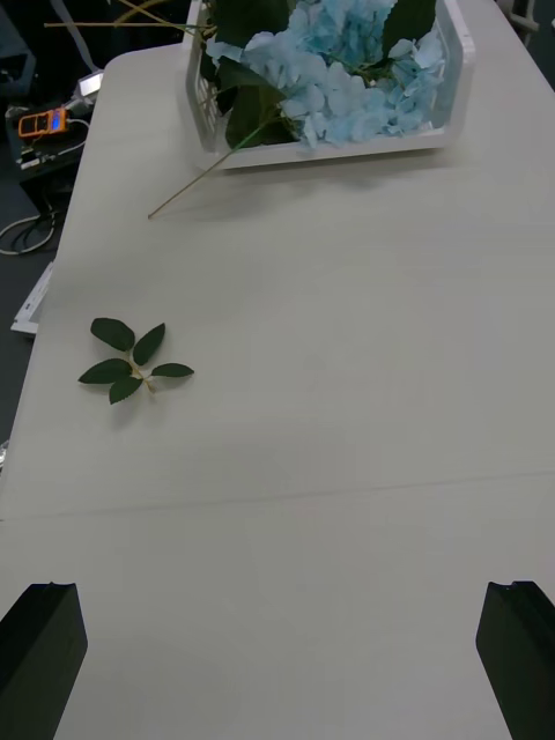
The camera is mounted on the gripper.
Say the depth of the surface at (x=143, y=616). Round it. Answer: Approximately 0.38 m.
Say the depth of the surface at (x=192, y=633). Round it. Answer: Approximately 0.37 m.
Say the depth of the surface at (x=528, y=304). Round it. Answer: Approximately 0.49 m.
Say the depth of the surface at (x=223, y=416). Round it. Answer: Approximately 0.47 m.
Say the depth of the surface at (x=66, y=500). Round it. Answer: Approximately 0.44 m.
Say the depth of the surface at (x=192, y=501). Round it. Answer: Approximately 0.43 m.
